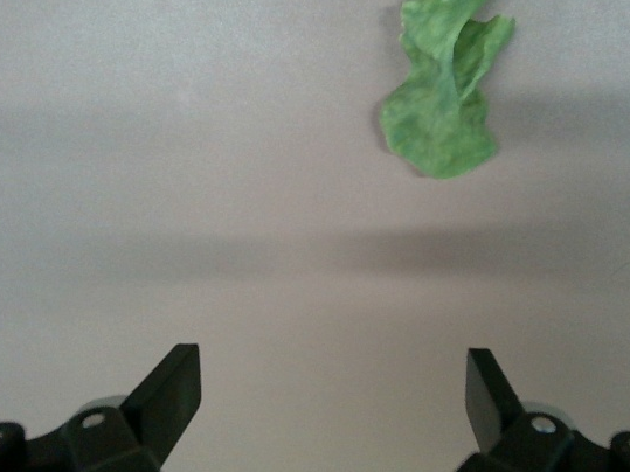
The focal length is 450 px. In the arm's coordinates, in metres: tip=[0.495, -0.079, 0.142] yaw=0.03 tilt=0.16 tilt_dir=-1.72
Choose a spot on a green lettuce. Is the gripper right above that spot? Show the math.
Green lettuce: at (433, 117)
Where the gripper would land: (353, 236)
Offset right in the picture ≈ 0.048 m
Offset up in the picture ≈ 0.082 m
Picture right, in the arm's axes = (cos(yaw), sin(yaw)) = (cos(0.03), sin(0.03)) = (1.000, 0.030)
Picture up, in the arm's axes = (-sin(yaw), cos(yaw)) = (-0.030, 1.000)
Move = offset right × picture right + offset up × picture up = 0.048 × (1.000, 0.030) + 0.082 × (-0.030, 1.000) = (0.046, 0.083) m
Goal = tip + move = (0.495, -0.079) + (0.046, 0.083) = (0.541, 0.004) m
Length of the move = √(0.046² + 0.083²) = 0.095 m
Lined up (within 0.02 m)? 0.095 ≥ 0.02, so no
